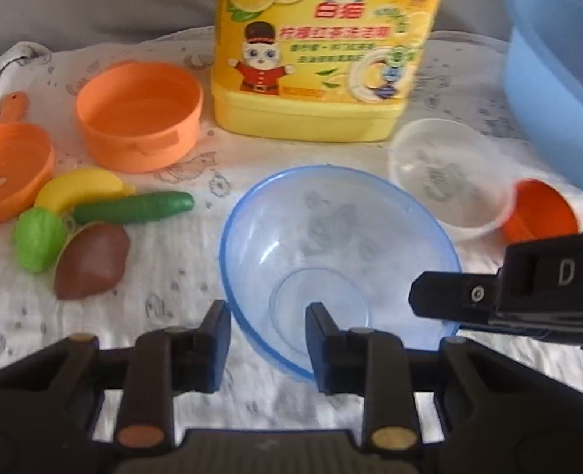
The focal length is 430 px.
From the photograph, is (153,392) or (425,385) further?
(425,385)

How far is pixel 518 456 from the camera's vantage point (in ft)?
0.177

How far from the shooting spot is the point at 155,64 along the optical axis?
30.4cm

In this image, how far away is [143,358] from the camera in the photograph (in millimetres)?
87

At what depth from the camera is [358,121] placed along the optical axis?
0.310 meters

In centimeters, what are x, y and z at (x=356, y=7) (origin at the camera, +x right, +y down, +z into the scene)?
(4.2, -14.0, 23.6)

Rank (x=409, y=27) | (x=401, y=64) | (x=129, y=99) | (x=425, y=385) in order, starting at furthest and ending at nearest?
1. (x=129, y=99)
2. (x=401, y=64)
3. (x=409, y=27)
4. (x=425, y=385)

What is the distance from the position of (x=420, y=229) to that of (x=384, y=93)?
14.9cm

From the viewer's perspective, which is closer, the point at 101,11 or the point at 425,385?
the point at 425,385

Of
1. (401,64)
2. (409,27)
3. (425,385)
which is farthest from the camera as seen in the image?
(401,64)

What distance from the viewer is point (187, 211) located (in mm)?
269

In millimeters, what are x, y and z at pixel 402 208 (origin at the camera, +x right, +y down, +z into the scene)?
(49, -12, 186)

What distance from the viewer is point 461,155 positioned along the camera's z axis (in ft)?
1.071

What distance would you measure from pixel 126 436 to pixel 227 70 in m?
0.259

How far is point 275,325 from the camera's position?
0.167 m

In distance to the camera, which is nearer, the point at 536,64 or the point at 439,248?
the point at 439,248

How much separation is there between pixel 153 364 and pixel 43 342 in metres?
0.163

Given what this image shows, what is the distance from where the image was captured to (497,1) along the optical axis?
1.272 feet

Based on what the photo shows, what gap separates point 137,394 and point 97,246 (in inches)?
6.67

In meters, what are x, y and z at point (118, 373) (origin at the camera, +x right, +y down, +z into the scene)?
(-0.040, 0.032, 0.091)

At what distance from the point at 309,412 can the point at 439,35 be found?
383 mm

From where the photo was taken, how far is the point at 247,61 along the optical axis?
26.6cm

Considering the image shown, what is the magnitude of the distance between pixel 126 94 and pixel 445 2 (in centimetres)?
33.3
